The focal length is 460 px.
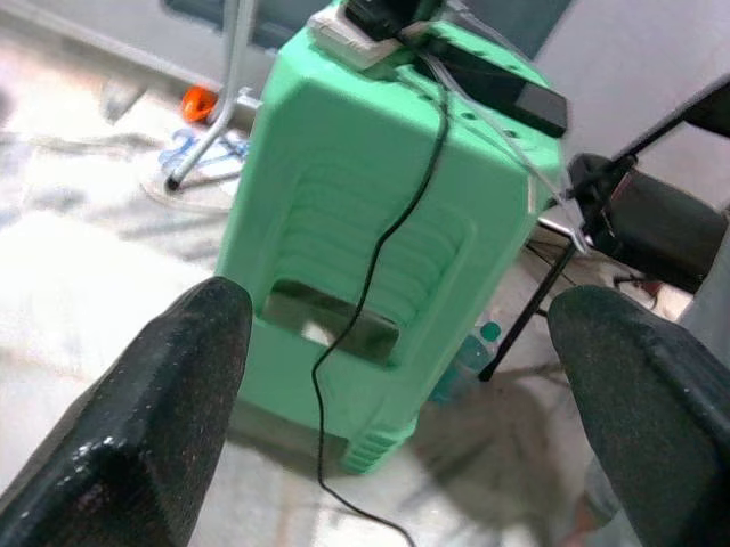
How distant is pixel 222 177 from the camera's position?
110.6 centimetres

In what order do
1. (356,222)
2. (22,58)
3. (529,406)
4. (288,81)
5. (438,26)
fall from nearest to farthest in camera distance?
(288,81), (356,222), (438,26), (529,406), (22,58)

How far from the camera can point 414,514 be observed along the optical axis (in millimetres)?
767

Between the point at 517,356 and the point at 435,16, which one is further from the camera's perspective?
the point at 517,356

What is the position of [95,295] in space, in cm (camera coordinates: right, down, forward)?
(-49.7, 3.8, 83.5)

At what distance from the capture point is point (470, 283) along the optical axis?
0.46m

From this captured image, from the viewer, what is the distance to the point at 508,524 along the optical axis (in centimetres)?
80.4

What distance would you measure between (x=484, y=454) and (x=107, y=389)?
902 millimetres

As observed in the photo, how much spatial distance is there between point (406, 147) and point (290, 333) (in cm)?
27.6

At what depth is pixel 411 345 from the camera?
53.0cm

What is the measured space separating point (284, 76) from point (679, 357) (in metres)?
0.38

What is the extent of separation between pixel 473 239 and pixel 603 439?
35.2cm

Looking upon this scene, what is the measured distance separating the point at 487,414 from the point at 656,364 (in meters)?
0.91

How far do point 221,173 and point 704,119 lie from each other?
956 mm

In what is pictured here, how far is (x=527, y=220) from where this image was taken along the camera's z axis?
40.6 cm

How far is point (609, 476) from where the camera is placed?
3.25 inches

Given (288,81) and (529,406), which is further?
(529,406)

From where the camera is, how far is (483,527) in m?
0.79

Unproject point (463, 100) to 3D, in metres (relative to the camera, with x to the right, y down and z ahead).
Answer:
(0.086, -0.156, 0.412)

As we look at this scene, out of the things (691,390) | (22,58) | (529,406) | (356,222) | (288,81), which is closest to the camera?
(691,390)

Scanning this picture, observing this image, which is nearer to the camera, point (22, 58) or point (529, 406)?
point (529, 406)

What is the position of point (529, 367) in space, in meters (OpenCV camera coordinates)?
(0.359, 0.206, 1.022)

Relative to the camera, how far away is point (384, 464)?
2.623 feet
